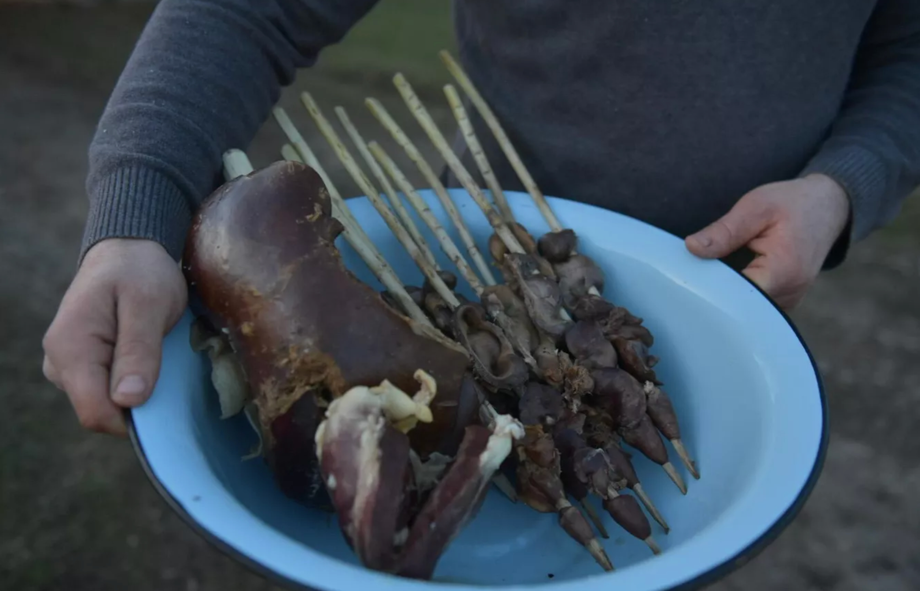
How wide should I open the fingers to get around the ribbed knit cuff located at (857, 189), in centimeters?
8.4 cm
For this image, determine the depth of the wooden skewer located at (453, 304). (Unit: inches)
31.9 in
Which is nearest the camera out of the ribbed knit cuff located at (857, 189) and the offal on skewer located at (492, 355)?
The offal on skewer
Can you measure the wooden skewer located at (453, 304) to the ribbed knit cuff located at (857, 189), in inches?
12.7 in
